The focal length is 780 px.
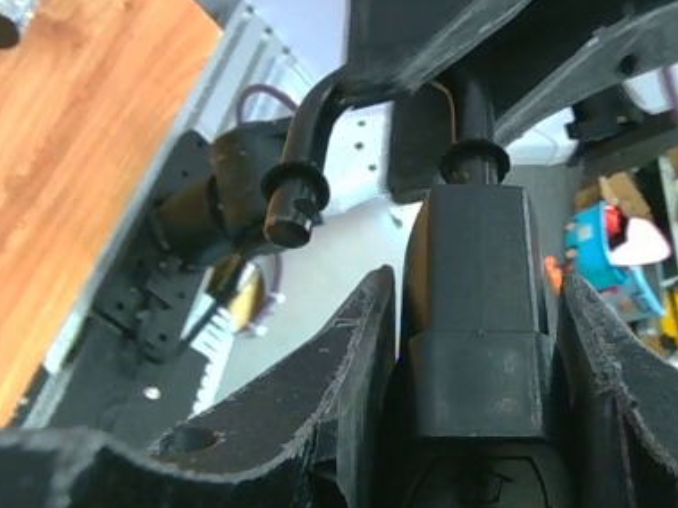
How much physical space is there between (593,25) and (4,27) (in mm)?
470

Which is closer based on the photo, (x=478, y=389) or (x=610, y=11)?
(x=478, y=389)

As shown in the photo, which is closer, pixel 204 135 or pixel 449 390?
pixel 449 390

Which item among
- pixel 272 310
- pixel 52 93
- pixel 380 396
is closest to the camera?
pixel 380 396

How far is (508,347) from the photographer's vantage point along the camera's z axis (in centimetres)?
10.2

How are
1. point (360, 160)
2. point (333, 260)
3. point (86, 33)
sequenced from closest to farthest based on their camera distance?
point (360, 160) → point (86, 33) → point (333, 260)

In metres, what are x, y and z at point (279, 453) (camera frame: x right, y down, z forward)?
(-0.004, 0.016, 0.067)

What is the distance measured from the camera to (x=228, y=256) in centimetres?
63.7

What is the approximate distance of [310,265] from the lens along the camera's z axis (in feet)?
2.575

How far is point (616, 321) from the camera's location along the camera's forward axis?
0.356 ft

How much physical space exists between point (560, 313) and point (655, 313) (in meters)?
4.147

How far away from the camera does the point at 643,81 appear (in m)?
0.492

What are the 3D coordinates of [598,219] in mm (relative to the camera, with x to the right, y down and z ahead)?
(1374, -179, 3940)

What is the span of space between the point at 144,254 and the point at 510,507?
1.767 feet

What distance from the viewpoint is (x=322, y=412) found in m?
0.083

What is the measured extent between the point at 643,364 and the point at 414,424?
3.0 centimetres

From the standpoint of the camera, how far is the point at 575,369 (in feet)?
0.331

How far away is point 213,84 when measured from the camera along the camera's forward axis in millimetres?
753

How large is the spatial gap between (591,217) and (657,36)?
4.004 meters

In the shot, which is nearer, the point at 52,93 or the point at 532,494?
the point at 532,494

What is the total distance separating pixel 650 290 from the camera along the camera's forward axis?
3918mm

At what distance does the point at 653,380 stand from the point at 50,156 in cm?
55.8

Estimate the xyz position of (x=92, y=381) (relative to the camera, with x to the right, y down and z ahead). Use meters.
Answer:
(-0.157, 0.082, 0.555)
